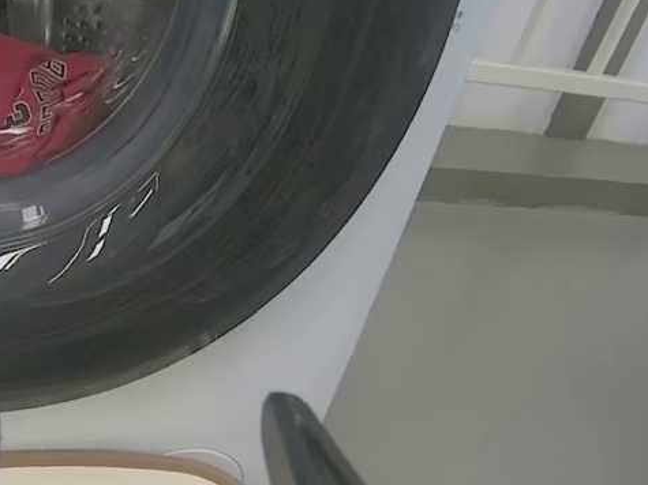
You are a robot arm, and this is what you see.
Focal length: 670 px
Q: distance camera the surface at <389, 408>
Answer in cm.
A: The camera is 88.5 centimetres from the surface at <389, 408>.
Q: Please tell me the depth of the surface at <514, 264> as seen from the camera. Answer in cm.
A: 136.6 centimetres.
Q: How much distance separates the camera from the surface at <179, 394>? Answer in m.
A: It's 0.484 metres away.
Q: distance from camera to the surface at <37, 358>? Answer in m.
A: Depth: 0.361 metres.
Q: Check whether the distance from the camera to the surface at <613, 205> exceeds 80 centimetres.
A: yep
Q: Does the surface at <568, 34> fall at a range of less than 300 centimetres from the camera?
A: yep
